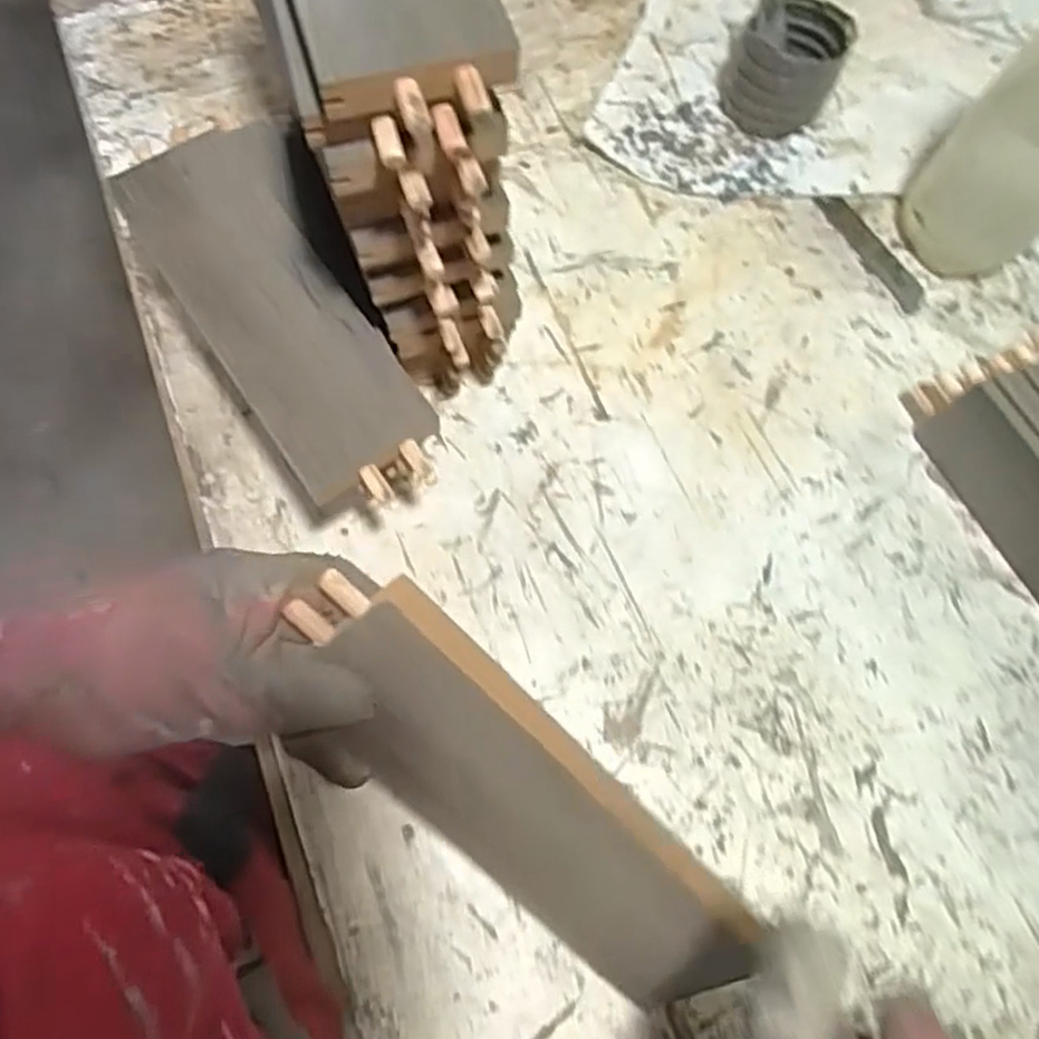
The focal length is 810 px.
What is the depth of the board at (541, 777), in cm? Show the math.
Edge pixels: (323, 648), (756, 964)
Real size ≈ 19.7 cm
Apparent size = √((756 - 323)² + (964 - 648)²) = 536 px
Distance from the camera = focal length · real size / apparent size = 810 · 19.7 / 536 = 29.8 cm
